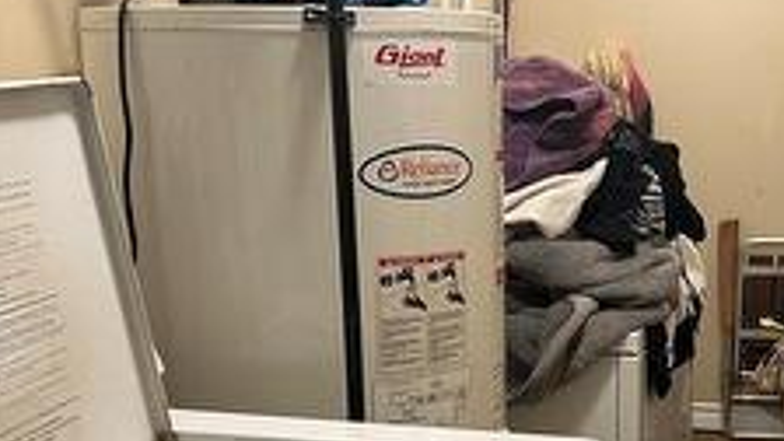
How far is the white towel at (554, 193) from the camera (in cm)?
227.9
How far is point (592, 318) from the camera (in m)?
2.211
